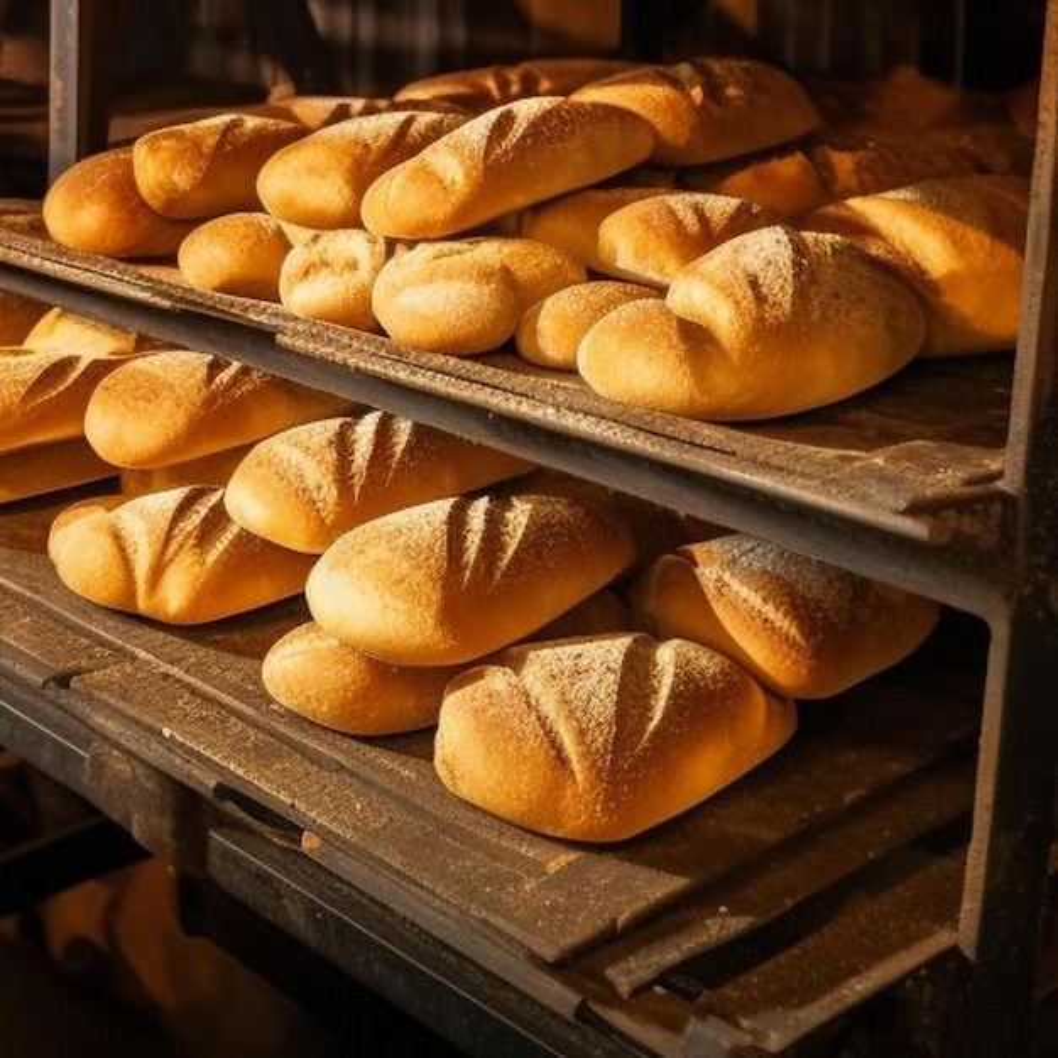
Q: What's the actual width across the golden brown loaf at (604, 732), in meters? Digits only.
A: 0.119
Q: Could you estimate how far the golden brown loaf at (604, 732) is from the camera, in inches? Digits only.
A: 57.7
